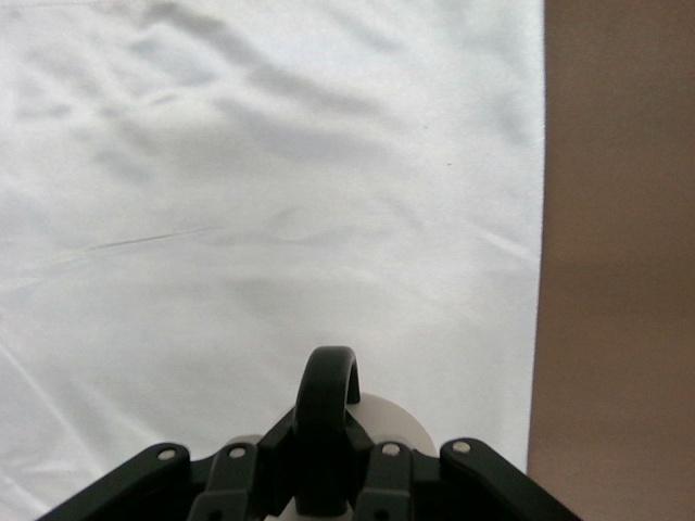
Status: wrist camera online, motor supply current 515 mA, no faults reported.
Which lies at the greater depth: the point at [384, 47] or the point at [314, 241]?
point at [314, 241]
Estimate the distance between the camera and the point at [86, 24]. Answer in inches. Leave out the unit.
9
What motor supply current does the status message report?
The status message reports a motor supply current of 515 mA.
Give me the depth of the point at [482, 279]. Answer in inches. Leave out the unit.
10
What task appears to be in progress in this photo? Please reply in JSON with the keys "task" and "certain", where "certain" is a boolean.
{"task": "possibly handling an item over a fabric-like sheet", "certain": false}
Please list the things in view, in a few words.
White cloth, brown surface, black gripper, black curved part, pale rounded object
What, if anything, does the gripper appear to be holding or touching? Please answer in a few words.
Possibly a black, curved object
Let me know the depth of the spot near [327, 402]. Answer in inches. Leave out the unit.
5
